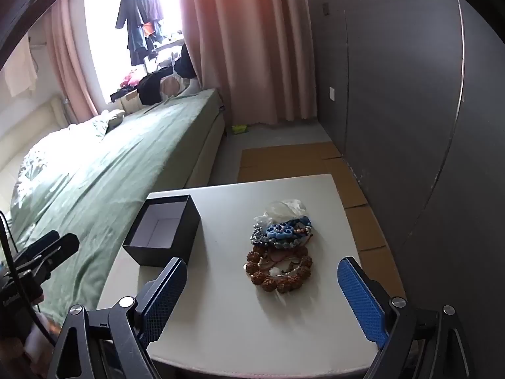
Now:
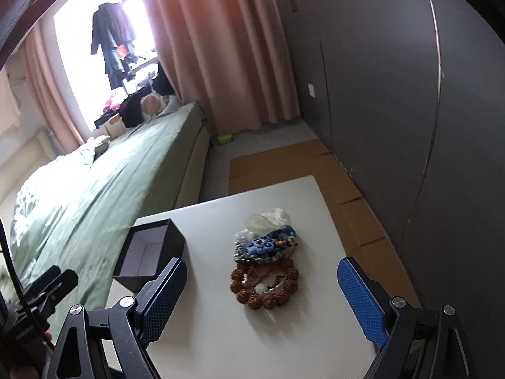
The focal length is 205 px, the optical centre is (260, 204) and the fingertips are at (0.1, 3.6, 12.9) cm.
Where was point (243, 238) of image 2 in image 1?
[262, 222]
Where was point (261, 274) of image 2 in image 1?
[276, 259]
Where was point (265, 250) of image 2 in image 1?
[284, 235]
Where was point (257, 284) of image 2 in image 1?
[272, 267]
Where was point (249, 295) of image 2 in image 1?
[264, 277]
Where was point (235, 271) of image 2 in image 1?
[251, 253]
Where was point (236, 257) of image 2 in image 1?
[254, 240]
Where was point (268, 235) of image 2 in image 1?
[287, 222]
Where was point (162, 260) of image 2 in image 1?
[178, 235]
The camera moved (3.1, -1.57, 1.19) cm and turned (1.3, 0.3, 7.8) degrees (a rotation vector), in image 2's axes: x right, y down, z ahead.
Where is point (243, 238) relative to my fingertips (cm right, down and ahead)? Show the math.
Same point in image 1: (262, 222)
Lens distortion: small
Without the rotation = (262, 222) rotated by (-1.3, -0.3, -7.8) degrees = (264, 226)
Disparity in x = 264 - 243 = 21 px
Pixels from centre = 264 - 260 = 4 px
Depth = (focal length × move right - pixels from centre × move ahead) / disparity = (205 × 3.1 - 4 × 1.19) / 21 = (635.5 - 4.76) / 21 = 630.74 / 21 = 30.0 cm
Right of the camera = (x - centre x) × depth / focal length = (243 - 260) × 30.0 / 205 = -2.5 cm
Down from the camera = (y - centre y) × depth / focal length = (238 - 204) × 30.0 / 205 = 5.0 cm
From the fingertips = (right, down, depth) - fingertips = (-2.5, 5.0, 30.0) - (0.1, 3.6, 12.9) = (-2.6, 1.4, 17.1) cm
Between the fingers? no
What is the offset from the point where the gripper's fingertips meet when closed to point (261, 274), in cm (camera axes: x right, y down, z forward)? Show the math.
Same point in image 1: (276, 259)
Lens distortion: small
Without the rotation = (276, 259) rotated by (-1.3, -0.3, -7.8) degrees = (283, 261)
Disparity in x = 283 - 261 = 22 px
Pixels from centre = 283 - 260 = 23 px
Depth = (focal length × move right - pixels from centre × move ahead) / disparity = (205 × 3.1 - 23 × 1.19) / 22 = (635.5 - 27.37) / 22 = 608.13 / 22 = 27.6 cm
Right of the camera ≈ 0.1 cm
Down from the camera ≈ 10.0 cm
From the fingertips = (right, down, depth) - fingertips = (0.1, 10.0, 27.6) - (0.1, 3.6, 12.9) = (0.0, 6.4, 14.7) cm
Between the fingers? no
